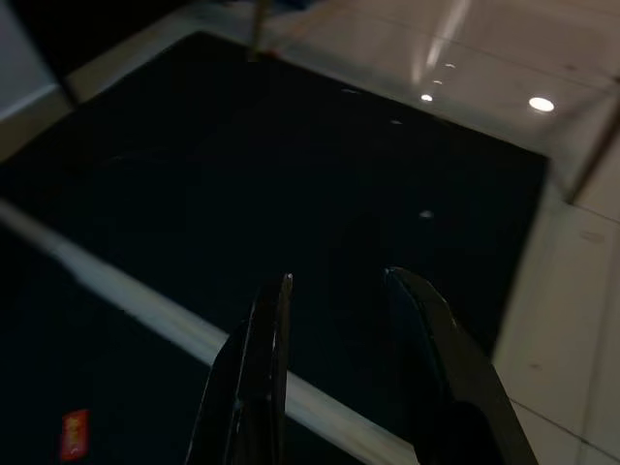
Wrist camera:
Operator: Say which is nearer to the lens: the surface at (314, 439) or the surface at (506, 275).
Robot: the surface at (314, 439)
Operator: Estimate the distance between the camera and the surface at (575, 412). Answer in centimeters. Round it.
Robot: 78cm
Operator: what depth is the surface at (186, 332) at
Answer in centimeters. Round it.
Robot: 84cm
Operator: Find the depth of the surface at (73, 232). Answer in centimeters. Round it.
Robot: 96cm
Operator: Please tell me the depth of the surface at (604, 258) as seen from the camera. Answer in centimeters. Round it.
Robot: 95cm
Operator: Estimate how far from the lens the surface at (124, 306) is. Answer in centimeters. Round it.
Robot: 87cm
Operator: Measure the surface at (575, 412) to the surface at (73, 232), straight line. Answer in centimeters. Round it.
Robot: 117cm
